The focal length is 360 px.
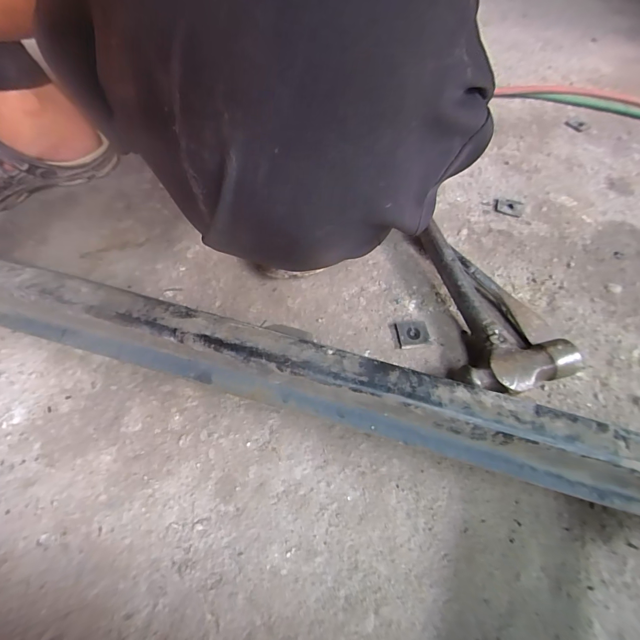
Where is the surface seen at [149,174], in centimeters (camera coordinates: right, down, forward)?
(-25.8, -22.0, 54.3)

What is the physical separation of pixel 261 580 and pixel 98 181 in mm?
549

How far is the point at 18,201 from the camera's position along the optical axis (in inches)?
18.88

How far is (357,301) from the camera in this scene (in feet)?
1.405

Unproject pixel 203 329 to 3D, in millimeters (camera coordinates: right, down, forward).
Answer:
(-93, 7, 289)

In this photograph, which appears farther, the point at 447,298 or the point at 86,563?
the point at 447,298

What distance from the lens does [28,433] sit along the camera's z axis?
0.327 meters

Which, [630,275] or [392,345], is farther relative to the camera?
[630,275]

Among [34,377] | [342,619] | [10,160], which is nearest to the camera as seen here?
[342,619]

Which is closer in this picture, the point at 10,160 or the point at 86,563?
the point at 86,563

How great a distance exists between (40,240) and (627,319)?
2.413 ft

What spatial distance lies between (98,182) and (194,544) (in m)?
0.500

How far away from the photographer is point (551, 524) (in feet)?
1.007

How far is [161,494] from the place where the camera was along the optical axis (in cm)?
30.6

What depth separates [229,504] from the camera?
1.001 ft

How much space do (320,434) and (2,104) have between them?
53.6 centimetres

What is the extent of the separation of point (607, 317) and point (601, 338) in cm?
4.2

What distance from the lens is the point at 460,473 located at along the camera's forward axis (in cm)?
32.4

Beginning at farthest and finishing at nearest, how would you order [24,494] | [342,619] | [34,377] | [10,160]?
[10,160]
[34,377]
[24,494]
[342,619]

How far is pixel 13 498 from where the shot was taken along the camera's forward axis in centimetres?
29.8

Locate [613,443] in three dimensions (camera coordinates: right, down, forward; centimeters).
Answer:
(21.3, 8.9, 26.1)

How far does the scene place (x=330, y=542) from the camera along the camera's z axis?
0.960ft

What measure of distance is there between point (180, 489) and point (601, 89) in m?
1.010
